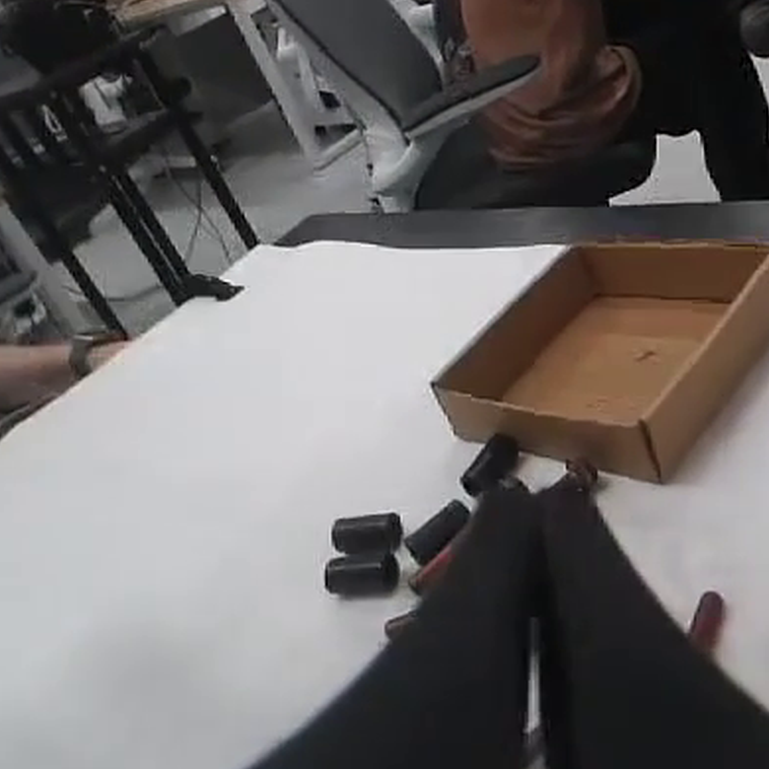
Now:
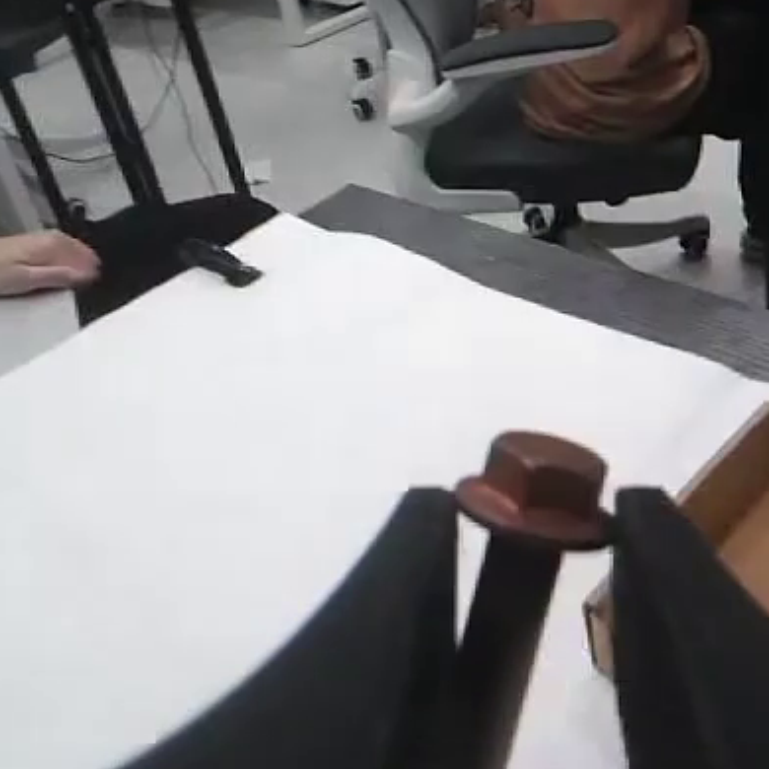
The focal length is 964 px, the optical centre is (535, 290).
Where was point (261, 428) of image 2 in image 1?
[243, 375]
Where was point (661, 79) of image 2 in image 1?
[599, 95]
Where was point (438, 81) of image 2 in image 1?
[406, 144]
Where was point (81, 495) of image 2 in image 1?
[122, 445]
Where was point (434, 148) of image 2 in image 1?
[423, 205]
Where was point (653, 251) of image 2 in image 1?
hidden
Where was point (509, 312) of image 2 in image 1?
[420, 260]
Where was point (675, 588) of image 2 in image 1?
on the gripper
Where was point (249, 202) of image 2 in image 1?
hidden
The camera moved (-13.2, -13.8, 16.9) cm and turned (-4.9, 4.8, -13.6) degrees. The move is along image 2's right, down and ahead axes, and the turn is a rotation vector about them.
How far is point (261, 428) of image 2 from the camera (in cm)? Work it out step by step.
Match in image 1: (243, 375)
Lens distortion: small
Corrected for the turn = (243, 375) rotated by (4.9, -4.8, 13.6) degrees = (151, 212)
Shift in y = 212 - 428 = -216 px
Pixels from centre = 212 - 290 = -78 px
Depth = (focal length * move down - pixels from centre * move ahead) / shift = (964 * (-13.8) - (-78) * 16.9) / (-216) = (-13303.2 - (-1318.2)) / (-216) = -11985 / (-216) = 55.5 cm
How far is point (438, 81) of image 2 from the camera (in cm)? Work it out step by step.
Match in image 1: (406, 144)
Lens distortion: small
Corrected for the turn = (406, 144) rotated by (4.9, -4.8, 13.6) degrees = (370, 19)
Shift in x = 370 - 438 = -68 px
Pixels from centre = 370 - 535 = -165 px
Depth = (focal length * move right - pixels from centre * move ahead) / shift = (964 * (-13.2) - (-165) * 16.9) / (-68) = (-12724.8 - (-2788.5)) / (-68) = -9936.3 / (-68) = 146.1 cm
